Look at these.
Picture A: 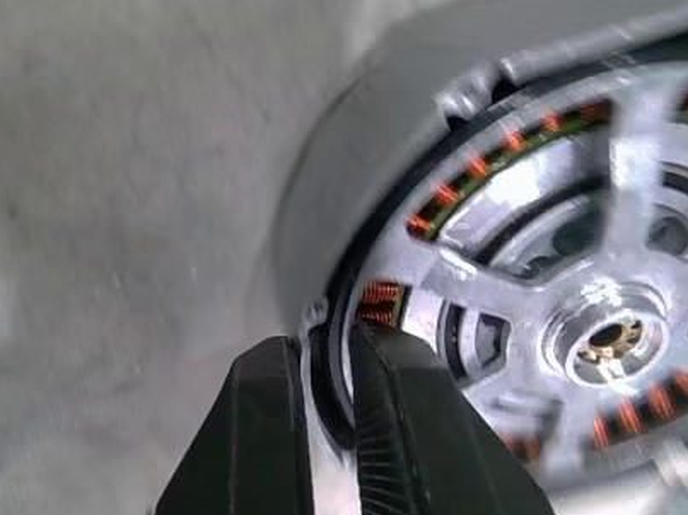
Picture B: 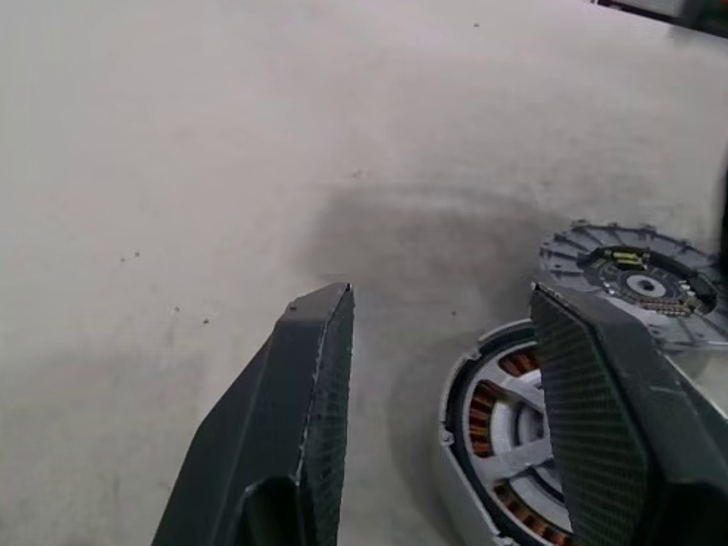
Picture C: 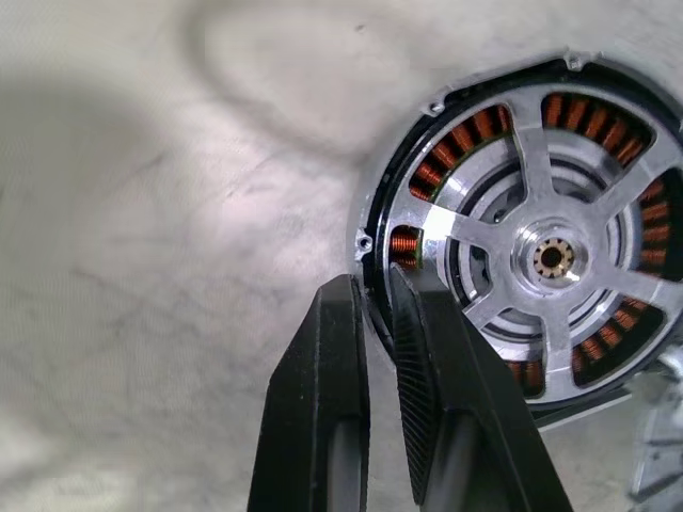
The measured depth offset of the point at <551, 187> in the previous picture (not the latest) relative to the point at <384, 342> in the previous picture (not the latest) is 9.5 centimeters.
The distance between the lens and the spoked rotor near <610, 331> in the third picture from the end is 11.5 centimeters.
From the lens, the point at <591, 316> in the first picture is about 11.1 centimeters away.
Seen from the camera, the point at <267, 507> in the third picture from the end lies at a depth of 6.0 centimeters.
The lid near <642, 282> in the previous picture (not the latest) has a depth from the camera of 22.5 centimeters.
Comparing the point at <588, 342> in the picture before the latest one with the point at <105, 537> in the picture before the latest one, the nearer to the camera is the point at <588, 342> in the picture before the latest one.
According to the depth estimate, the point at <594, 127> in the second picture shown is 38.4 centimeters from the camera.
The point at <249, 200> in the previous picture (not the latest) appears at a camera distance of 30.4 centimeters.
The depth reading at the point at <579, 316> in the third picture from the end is 11.1 centimeters.
